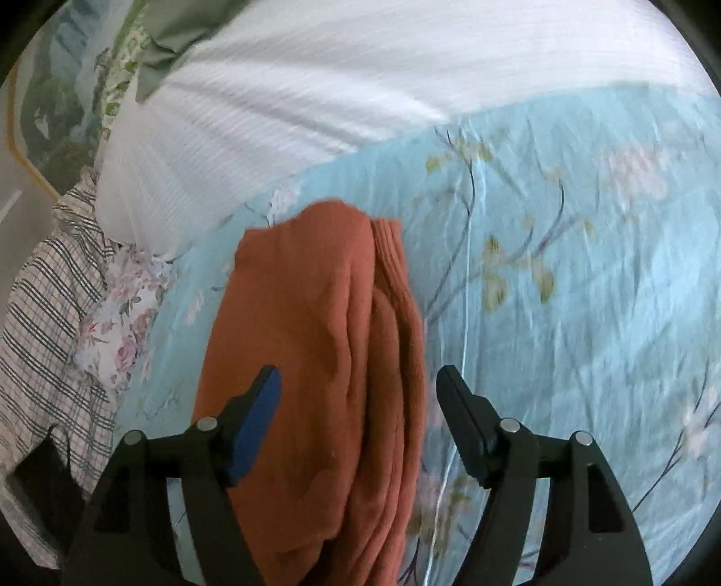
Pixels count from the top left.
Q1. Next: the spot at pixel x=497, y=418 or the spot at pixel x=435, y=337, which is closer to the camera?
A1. the spot at pixel x=497, y=418

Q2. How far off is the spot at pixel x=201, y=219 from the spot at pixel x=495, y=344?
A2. around 21 inches

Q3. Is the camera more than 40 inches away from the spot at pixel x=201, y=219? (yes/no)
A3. no

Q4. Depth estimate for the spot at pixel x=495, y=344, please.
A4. around 5 inches

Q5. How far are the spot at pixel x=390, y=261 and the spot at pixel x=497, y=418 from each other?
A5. around 5 inches

